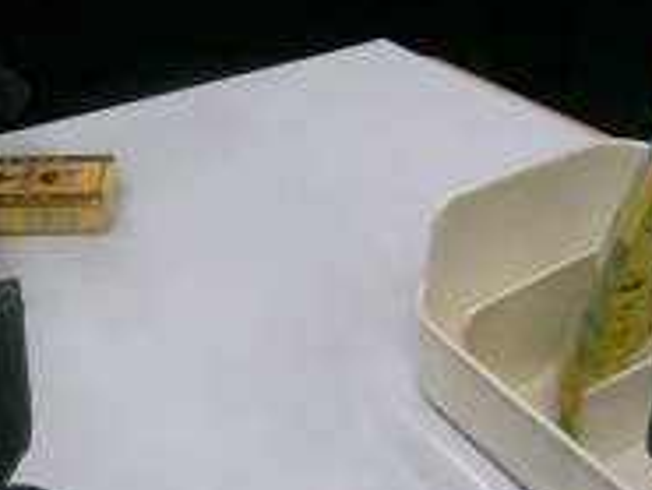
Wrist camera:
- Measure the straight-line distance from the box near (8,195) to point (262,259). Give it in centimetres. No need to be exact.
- 16 cm.
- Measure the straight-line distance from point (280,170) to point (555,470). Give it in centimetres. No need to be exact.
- 30 cm.
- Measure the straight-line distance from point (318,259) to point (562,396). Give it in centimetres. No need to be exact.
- 19 cm.
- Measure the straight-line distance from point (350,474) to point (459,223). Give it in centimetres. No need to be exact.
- 12 cm.
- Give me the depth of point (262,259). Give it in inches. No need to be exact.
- 17 in.
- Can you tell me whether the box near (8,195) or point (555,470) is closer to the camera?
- Point (555,470).
